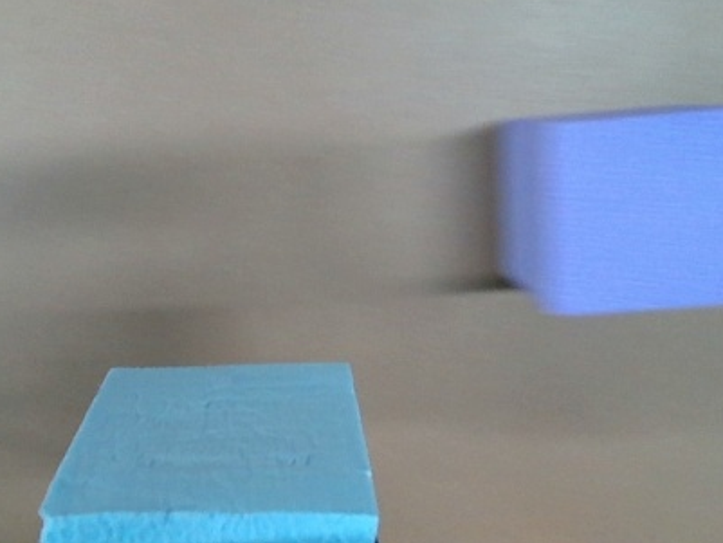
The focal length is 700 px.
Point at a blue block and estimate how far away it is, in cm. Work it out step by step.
Position in the image: (633, 211)
Edge pixels: (632, 112), (640, 308)
Size in the image = sqrt((640 - 632)^2 + (308 - 112)^2) = 196 px
Actual size ≈ 5.9 cm
Depth = focal length * actual size / size in the image = 700 * 5.9 / 196 = 21.1 cm
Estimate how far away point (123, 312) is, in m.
0.296
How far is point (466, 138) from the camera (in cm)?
26.7
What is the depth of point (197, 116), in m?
0.273
